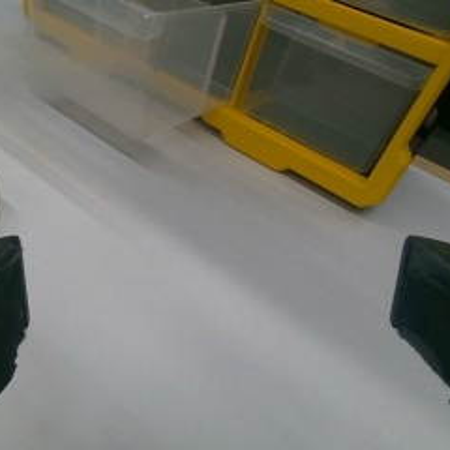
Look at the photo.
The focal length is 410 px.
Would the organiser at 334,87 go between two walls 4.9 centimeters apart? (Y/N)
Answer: N
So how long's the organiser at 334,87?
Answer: 11 centimeters end to end.
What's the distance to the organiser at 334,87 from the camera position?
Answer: Estimated at 28 centimeters.
